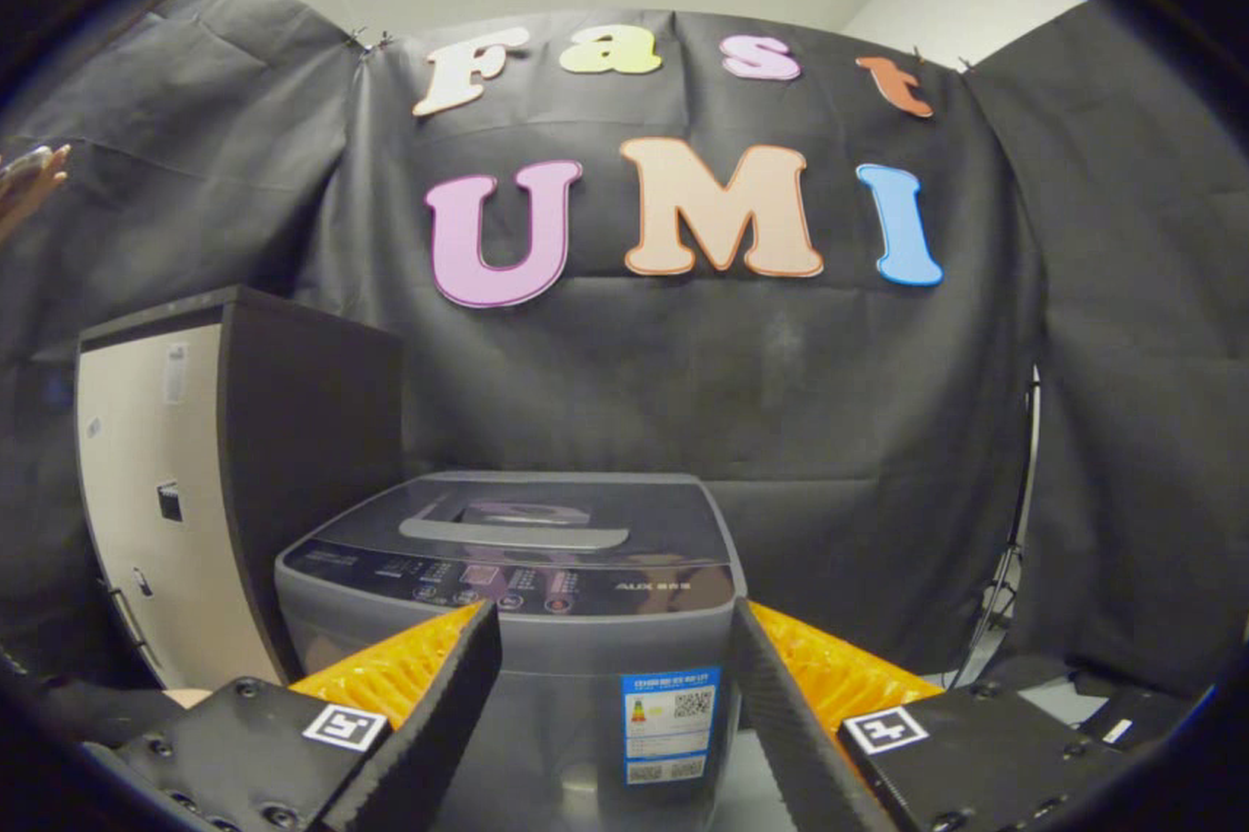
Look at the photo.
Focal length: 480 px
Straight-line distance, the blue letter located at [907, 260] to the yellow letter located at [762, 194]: 0.30 metres.
